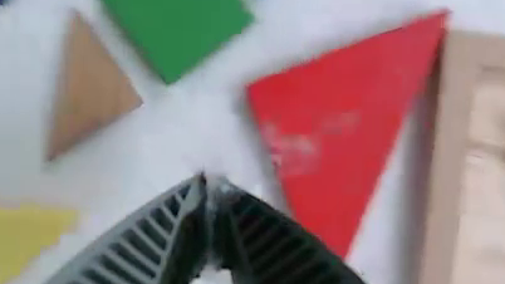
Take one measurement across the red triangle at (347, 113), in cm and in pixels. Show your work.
True size: about 4.4 cm
Endpoints: (266, 76), (398, 136)
Size in pixels = sqrt((398 - 266)^2 + (136 - 76)^2) = 145 px
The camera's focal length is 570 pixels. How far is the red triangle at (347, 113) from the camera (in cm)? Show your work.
Depth = focal length * true size / size in pixels = 570 * 4.4 / 145 = 17.3 cm
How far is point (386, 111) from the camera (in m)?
0.173
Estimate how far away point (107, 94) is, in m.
0.171
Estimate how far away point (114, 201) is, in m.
0.175
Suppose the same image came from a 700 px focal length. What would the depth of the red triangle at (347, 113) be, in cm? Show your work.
Depth = focal length * true size / size in pixels = 700 * 4.4 / 145 = 21.2 cm
